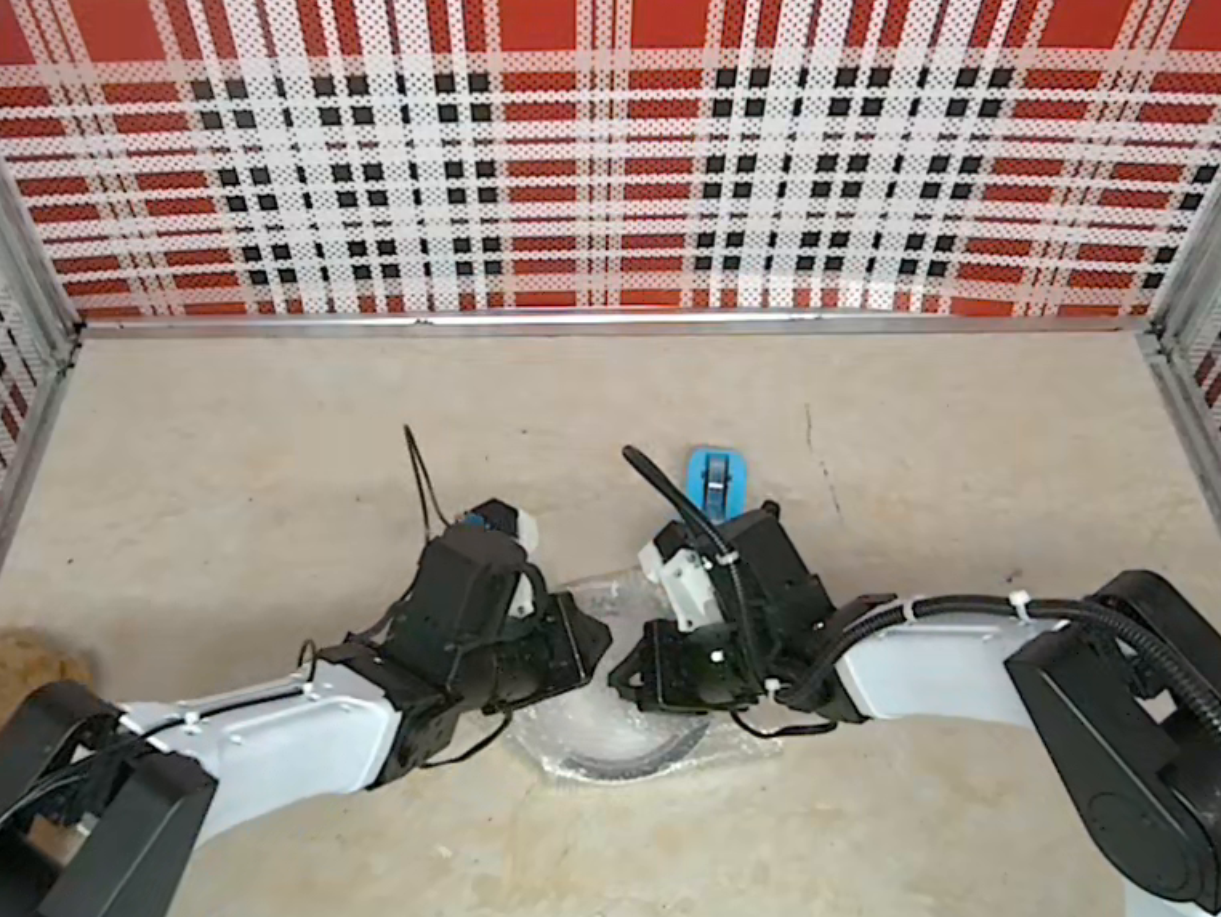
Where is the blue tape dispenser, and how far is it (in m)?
(717, 481), 1.046 m
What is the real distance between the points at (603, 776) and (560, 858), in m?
0.068
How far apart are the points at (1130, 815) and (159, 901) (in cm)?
42.1
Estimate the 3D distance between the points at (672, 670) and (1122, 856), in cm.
37.3
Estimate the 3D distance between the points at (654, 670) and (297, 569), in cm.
36.1
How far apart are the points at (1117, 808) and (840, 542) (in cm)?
54.6
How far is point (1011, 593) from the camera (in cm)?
59.2
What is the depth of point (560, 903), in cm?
86.6
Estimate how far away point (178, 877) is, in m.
0.488
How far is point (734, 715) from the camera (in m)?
0.863
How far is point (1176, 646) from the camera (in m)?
0.547
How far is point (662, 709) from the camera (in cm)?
86.8
